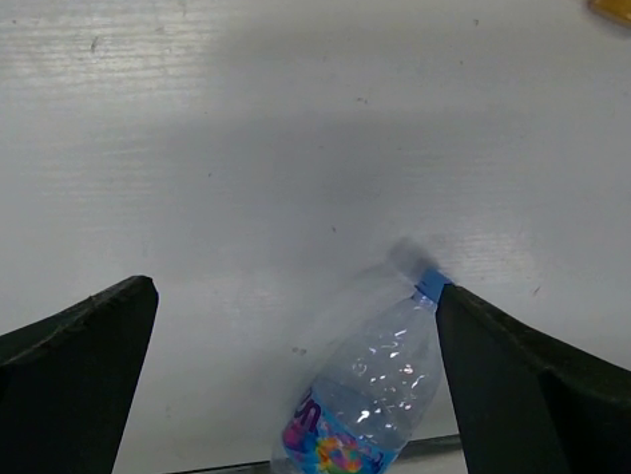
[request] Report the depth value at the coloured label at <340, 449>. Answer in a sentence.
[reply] That's 292 millimetres.
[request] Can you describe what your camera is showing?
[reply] A clear plastic bottle with a blue cap and a colourful label lies on a pale, scuffed surface between two dark gripper fingers, with a small part of a yellowish-brown object at the top right corner.
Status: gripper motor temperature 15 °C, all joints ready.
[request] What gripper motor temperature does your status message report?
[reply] 15 °C
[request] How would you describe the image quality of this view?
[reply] It is a bit soft and grainy, with rather dull lighting.
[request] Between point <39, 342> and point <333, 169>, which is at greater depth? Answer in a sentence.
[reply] My answer is point <333, 169>.
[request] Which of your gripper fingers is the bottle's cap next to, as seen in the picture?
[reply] The cap is next to the right gripper finger.
